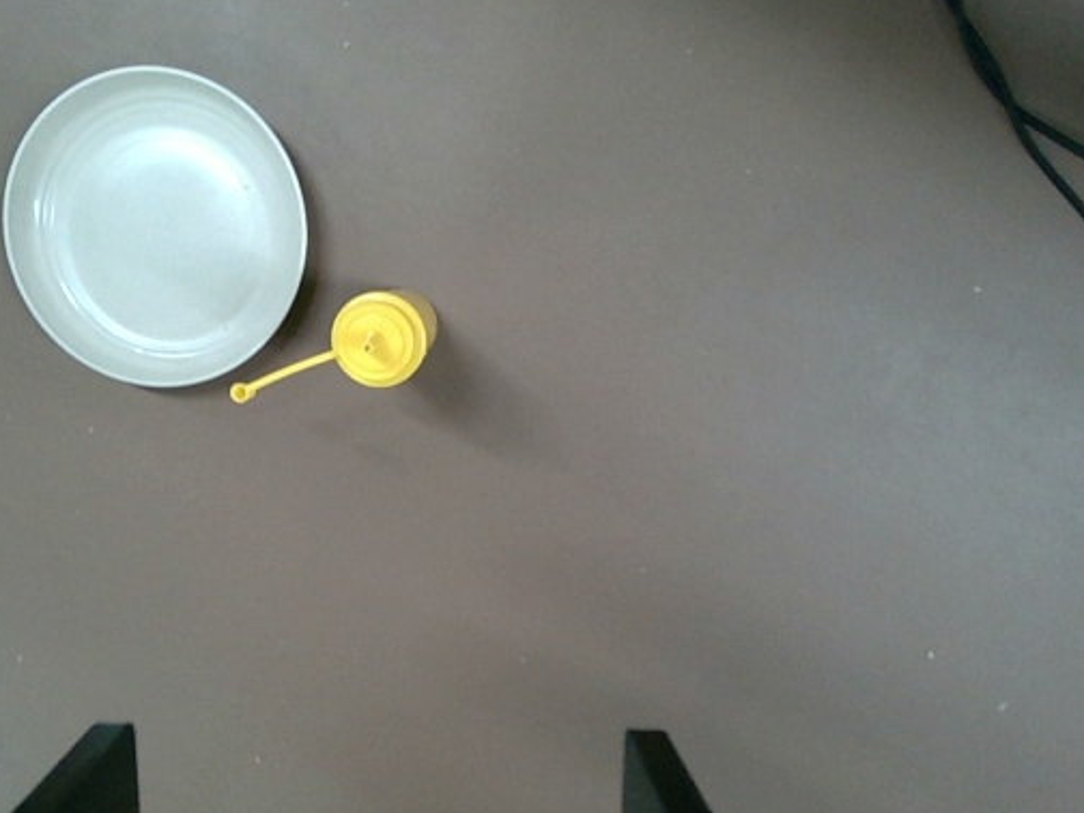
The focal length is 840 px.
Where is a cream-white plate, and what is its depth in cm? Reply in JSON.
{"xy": [151, 205], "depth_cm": 54.4}
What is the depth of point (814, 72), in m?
0.511
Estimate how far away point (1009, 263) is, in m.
0.524
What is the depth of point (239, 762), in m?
0.621
